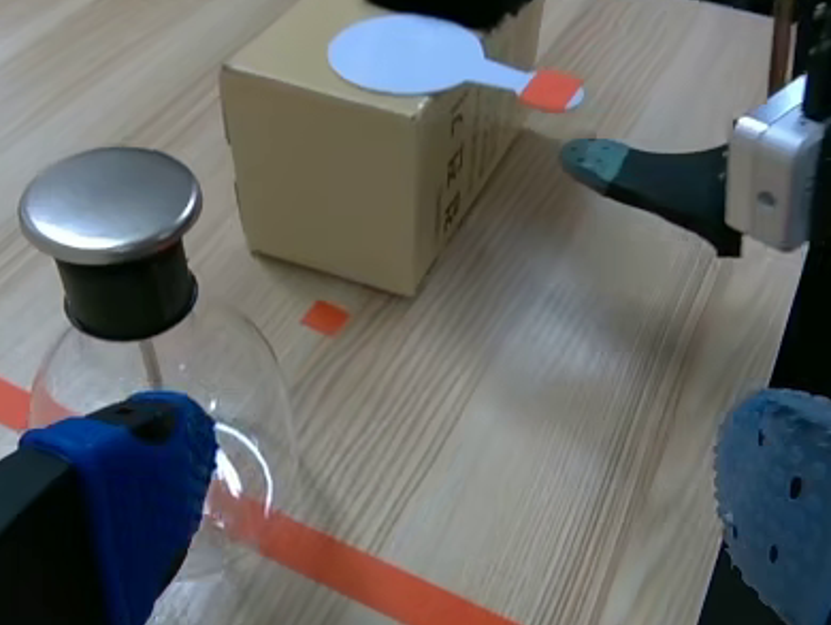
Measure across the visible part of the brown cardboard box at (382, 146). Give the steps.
True size ≈ 13.3 cm
Edge pixels: (275, 23), (455, 230)
Size in the image = sqrt((455 - 275)^2 + (230 - 23)^2) = 274 px
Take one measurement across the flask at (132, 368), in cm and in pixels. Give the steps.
True size ≈ 8.0 cm
Edge pixels: (30, 414), (246, 318)
Size in the image = sqrt((246 - 30)^2 + (414 - 318)^2) = 236 px
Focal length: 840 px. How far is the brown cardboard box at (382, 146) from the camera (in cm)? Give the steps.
Depth = focal length * true size / size in the image = 840 * 13.3 / 274 = 40.8 cm
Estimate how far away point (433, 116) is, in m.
0.36
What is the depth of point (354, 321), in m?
0.42
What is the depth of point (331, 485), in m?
0.36
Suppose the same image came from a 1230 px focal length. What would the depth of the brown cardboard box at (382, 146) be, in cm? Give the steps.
Depth = focal length * true size / size in the image = 1230 * 13.3 / 274 = 59.7 cm
